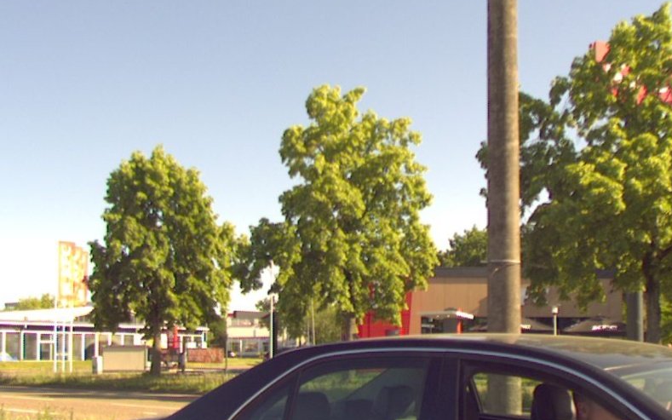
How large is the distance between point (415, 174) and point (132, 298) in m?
14.9

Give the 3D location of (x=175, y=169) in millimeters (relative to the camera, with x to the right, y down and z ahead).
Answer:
(-8137, -1931, 43359)

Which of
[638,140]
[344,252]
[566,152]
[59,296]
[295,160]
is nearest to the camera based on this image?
[638,140]

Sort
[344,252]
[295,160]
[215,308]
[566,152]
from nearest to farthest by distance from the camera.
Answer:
[566,152] → [344,252] → [295,160] → [215,308]

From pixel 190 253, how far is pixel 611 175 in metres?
22.3

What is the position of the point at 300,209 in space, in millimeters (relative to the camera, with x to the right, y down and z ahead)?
(-1410, -2, 33469)

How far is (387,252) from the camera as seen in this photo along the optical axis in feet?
121

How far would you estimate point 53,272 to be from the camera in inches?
2287

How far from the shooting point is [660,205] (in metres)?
21.7

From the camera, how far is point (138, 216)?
133ft

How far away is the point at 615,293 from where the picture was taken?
27.0m

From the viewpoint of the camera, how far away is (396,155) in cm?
3244

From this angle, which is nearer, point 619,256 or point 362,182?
point 619,256

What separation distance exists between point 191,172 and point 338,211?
1063 cm

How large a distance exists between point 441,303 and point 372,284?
14949 mm

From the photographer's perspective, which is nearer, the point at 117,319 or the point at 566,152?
the point at 566,152

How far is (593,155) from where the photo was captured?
95.8 feet

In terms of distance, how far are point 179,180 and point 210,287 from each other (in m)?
5.39

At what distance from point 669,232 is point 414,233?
375 inches

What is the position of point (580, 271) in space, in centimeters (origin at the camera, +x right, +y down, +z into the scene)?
(699, 172, 2455)

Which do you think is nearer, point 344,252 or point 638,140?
point 638,140

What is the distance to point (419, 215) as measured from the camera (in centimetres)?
3309

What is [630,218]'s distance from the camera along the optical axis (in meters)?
22.0
